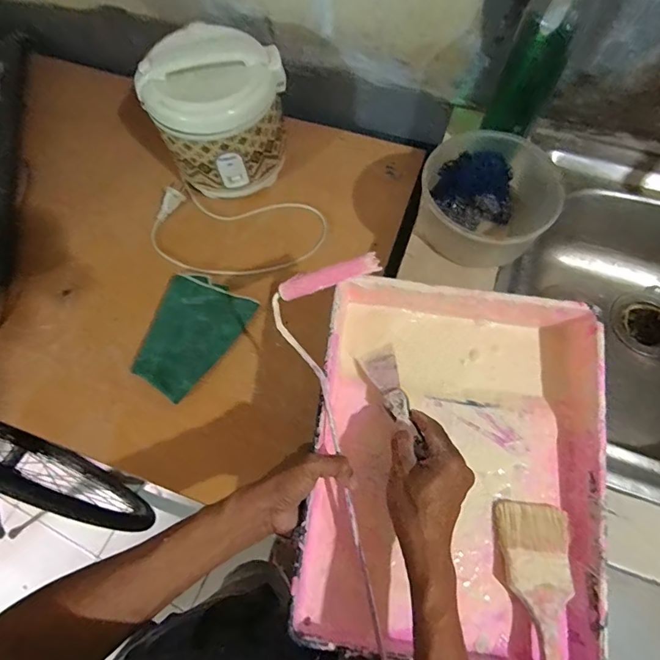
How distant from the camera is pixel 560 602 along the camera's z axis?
1.285ft

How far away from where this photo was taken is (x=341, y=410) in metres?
0.476

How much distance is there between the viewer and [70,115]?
0.881m

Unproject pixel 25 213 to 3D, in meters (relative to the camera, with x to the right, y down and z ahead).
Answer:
(-0.532, -0.203, 0.761)

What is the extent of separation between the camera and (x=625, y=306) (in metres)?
0.731

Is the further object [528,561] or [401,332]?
[401,332]

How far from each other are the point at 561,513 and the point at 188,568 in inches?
13.97

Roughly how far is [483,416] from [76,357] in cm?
57.6

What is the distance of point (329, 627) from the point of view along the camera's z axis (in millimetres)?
402

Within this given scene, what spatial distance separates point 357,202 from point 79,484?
1.044 m

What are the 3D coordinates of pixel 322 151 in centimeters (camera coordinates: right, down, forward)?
(-1.3, -32.2, 78.6)

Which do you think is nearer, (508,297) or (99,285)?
(508,297)

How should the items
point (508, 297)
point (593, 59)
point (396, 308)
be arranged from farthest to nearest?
point (593, 59) → point (396, 308) → point (508, 297)

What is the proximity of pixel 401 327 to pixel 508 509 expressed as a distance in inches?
8.60

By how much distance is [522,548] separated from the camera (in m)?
0.415

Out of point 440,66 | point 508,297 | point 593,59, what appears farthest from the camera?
point 440,66

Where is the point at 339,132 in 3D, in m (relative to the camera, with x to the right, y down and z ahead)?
(0.018, -0.368, 0.815)

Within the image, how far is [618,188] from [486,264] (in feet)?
0.852

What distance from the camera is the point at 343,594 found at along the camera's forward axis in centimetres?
41.4

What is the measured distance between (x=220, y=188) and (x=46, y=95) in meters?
0.479

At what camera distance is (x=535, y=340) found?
506 millimetres

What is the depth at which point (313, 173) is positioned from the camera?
2.479 ft

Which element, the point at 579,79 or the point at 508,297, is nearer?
the point at 508,297
